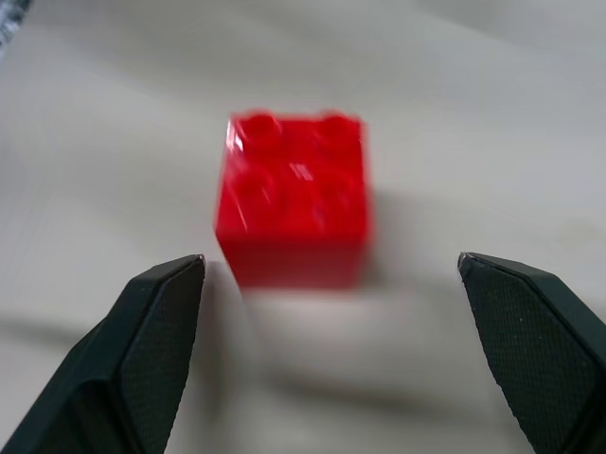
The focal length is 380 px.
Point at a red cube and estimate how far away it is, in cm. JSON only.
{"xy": [295, 211], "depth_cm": 7.9}
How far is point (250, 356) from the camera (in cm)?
9.4
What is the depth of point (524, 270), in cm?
7.8
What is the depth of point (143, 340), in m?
0.063
